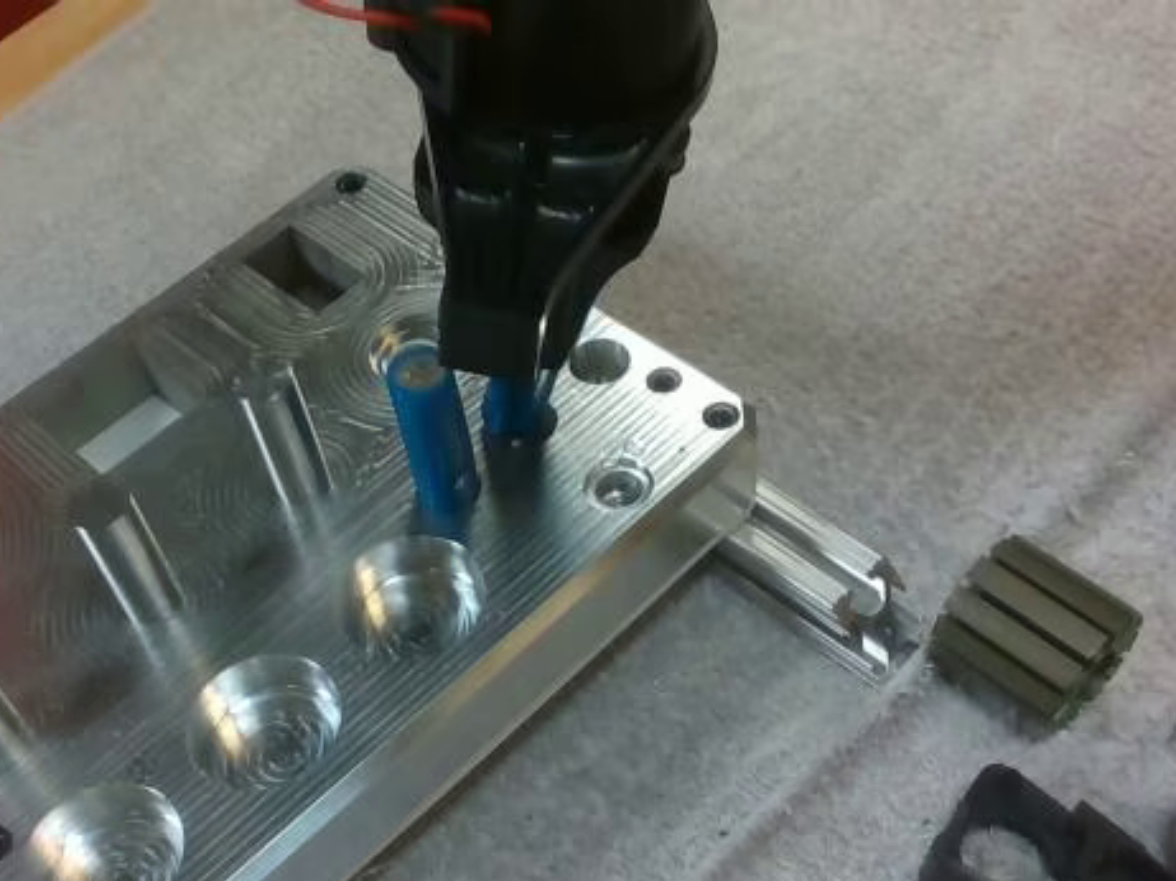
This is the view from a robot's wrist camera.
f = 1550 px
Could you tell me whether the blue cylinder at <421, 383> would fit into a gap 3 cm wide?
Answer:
yep
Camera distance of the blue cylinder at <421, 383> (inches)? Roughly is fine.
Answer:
15
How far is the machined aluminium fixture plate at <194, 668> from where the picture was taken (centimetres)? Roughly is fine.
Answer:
40
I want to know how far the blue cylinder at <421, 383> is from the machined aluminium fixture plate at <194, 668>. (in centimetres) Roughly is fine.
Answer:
9
